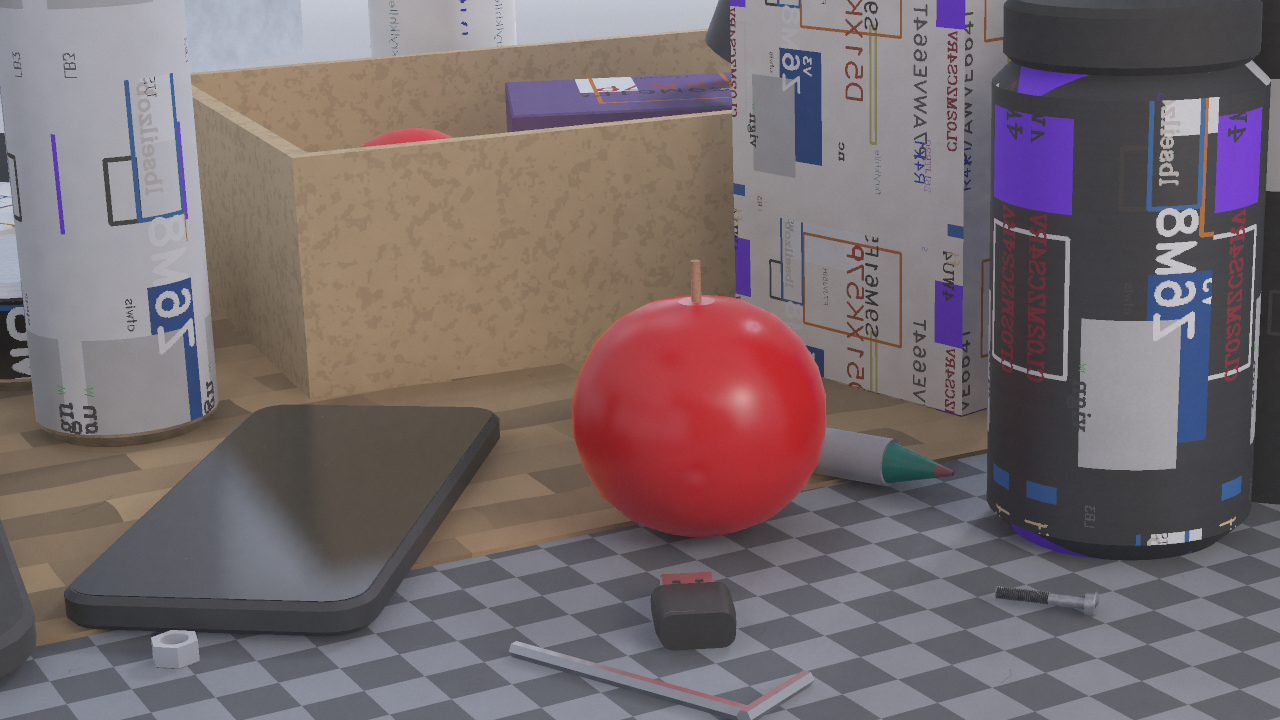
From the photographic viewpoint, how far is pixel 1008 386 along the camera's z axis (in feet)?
1.747

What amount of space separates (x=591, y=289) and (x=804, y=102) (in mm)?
95

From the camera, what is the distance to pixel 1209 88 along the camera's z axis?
1.632ft

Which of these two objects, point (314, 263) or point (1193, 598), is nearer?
point (1193, 598)

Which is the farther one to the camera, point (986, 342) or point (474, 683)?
point (986, 342)

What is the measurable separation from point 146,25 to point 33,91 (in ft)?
0.118

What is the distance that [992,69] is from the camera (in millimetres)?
620

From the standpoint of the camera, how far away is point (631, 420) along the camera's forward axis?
1.721 feet

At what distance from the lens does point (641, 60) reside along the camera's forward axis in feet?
2.971

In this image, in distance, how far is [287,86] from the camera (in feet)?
2.788

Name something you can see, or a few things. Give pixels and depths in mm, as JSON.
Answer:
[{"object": "phone", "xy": [290, 523], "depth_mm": 546}, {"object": "plug", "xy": [693, 612], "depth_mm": 484}]

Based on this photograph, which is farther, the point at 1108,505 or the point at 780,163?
the point at 780,163

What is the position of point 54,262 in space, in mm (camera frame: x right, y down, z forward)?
(-164, -27, 621)

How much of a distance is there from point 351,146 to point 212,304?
0.102m

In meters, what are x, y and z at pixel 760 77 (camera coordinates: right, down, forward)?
(0.037, -0.086, 0.676)

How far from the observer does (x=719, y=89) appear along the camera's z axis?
821 mm

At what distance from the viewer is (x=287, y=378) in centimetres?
70.2

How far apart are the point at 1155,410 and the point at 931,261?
0.134 m
